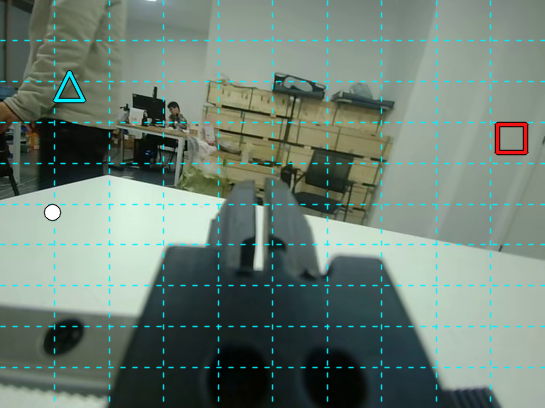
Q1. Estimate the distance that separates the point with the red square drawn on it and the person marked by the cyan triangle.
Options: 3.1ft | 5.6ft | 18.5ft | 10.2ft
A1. 10.2ft

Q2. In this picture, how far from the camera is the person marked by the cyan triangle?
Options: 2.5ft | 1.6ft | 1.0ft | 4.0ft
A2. 2.5ft

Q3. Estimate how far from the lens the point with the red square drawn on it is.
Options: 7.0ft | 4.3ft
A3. 7.0ft

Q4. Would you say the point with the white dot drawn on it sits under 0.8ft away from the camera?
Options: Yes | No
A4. No

